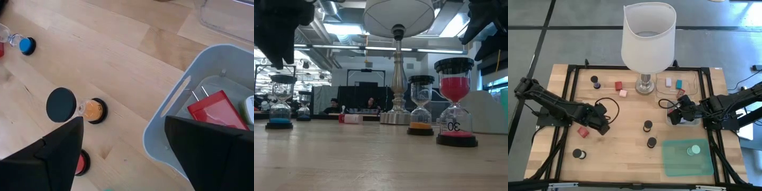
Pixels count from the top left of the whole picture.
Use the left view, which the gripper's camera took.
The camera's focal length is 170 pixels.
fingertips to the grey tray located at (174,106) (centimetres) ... 13
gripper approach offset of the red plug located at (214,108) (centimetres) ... 9
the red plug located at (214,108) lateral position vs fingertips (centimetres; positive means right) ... 11
